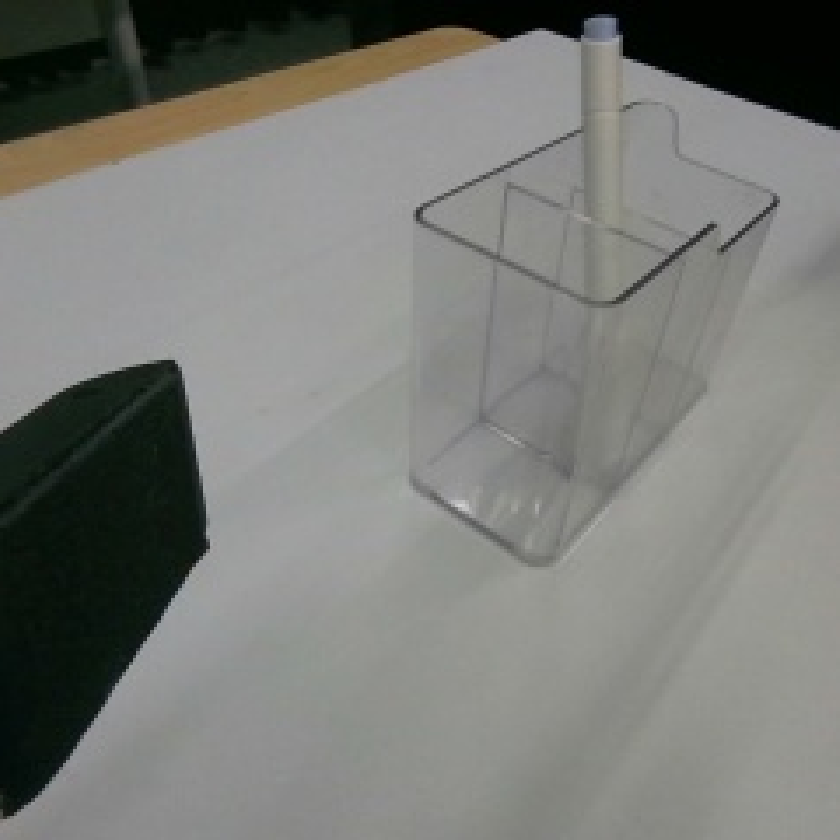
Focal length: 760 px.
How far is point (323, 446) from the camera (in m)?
0.278
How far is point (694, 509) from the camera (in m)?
0.273
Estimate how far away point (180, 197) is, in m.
0.394
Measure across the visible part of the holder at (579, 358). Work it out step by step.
Actual size ≈ 15.2 cm
Edge pixels: (409, 471), (689, 158)
Size in pixels = √((689 - 409)² + (471 - 158)²) = 420 px
